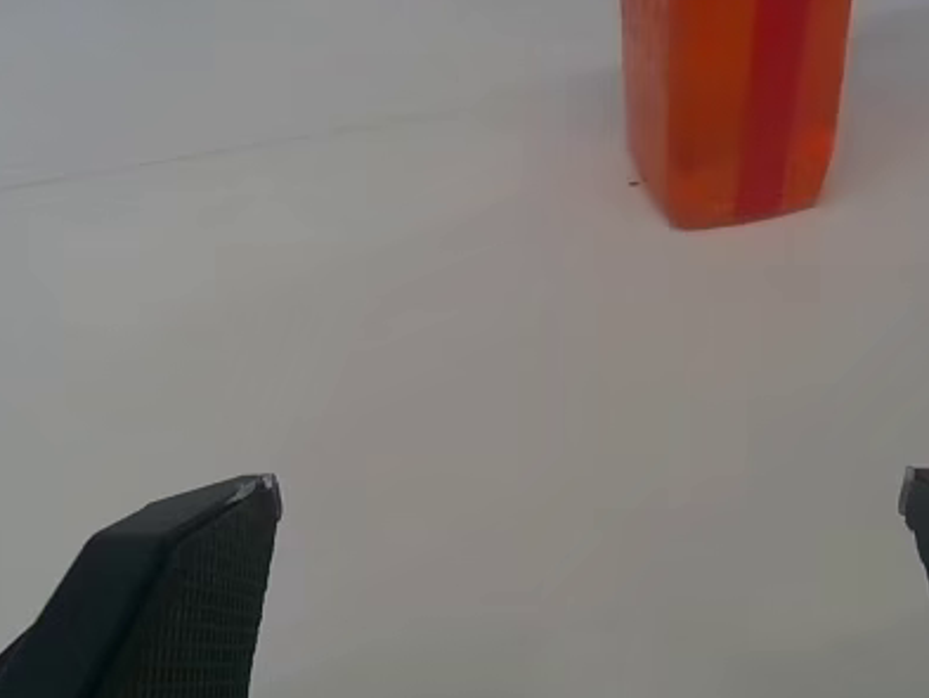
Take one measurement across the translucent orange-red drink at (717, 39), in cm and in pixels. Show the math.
Actual size ~ 5.0 cm
Endpoints: (622, 39), (847, 39)
Apparent size = 847 - 622 = 225 px
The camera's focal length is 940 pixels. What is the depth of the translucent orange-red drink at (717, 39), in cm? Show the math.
Depth = focal length * actual size / apparent size = 940 * 5.0 / 225 = 20.9 cm
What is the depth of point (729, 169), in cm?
21.6
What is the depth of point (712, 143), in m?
0.211
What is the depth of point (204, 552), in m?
0.081
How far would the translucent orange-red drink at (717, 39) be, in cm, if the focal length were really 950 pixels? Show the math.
Depth = focal length * actual size / apparent size = 950 * 5.0 / 225 = 21.1 cm
